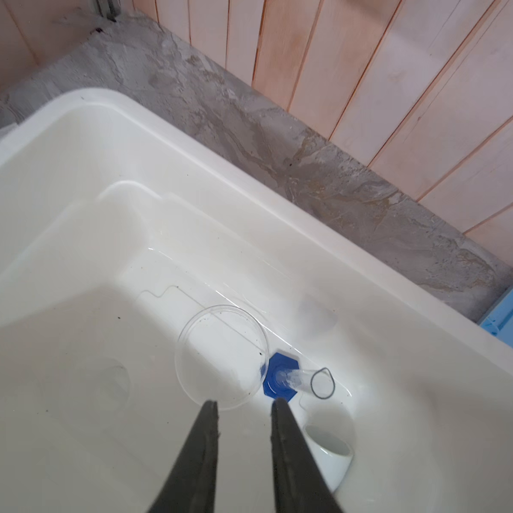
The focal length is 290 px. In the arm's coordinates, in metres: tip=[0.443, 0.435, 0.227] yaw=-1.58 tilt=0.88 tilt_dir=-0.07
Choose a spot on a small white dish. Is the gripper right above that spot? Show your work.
Small white dish: pixel (328, 448)
Where the gripper would land: (226, 395)
Gap right in the picture ≈ 0.087 m
Gap up in the picture ≈ -0.038 m
Picture right, in the arm's axes = (cos(yaw), sin(yaw)) = (cos(-1.58), sin(-1.58)) = (-0.009, -1.000)
Picture up, in the arm's axes = (-sin(yaw), cos(yaw)) = (1.000, -0.009)
Move = gap right × picture right + gap up × picture up = 0.087 × (-0.009, -1.000) + (-0.038) × (1.000, -0.009) = (-0.039, -0.087) m
New position = tip + move = (0.443, 0.435) + (-0.039, -0.087) = (0.404, 0.348) m
Length of the move = √((-0.039)² + (-0.087)²) = 0.095 m
Lined up (within 0.02 m)? 0.095 ≥ 0.02, so no
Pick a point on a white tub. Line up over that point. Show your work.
White tub: pixel (165, 128)
Where the gripper would land: (226, 395)
Gap right in the picture ≈ -0.043 m
Gap up in the picture ≈ 0.143 m
Picture right, in the arm's axes = (cos(yaw), sin(yaw)) = (cos(-1.58), sin(-1.58)) = (-0.009, -1.000)
Picture up, in the arm's axes = (-sin(yaw), cos(yaw)) = (1.000, -0.009)
Move = gap right × picture right + gap up × picture up = -0.043 × (-0.009, -1.000) + 0.143 × (1.000, -0.009) = (0.143, 0.042) m
New position = tip + move = (0.443, 0.435) + (0.143, 0.042) = (0.586, 0.477) m
Length of the move = √(0.143² + 0.042²) = 0.149 m
Already lined up (within 0.02 m)? 0.149 ≥ 0.02, so no
